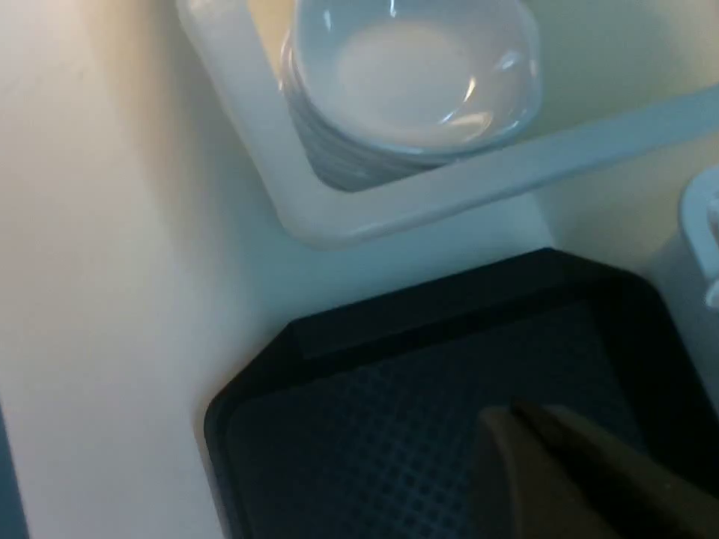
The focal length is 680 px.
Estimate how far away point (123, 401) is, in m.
0.421
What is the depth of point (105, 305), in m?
0.438
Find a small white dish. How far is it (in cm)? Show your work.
Pixel: (417, 68)
Edges: (299, 77), (539, 77)
Apparent size = 539 − 299 = 240 px
True size ≈ 12.3 cm
Depth = focal length × true size ÷ apparent size = 680 × 12.3 ÷ 240 = 34.9 cm
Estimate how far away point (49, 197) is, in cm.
45.8
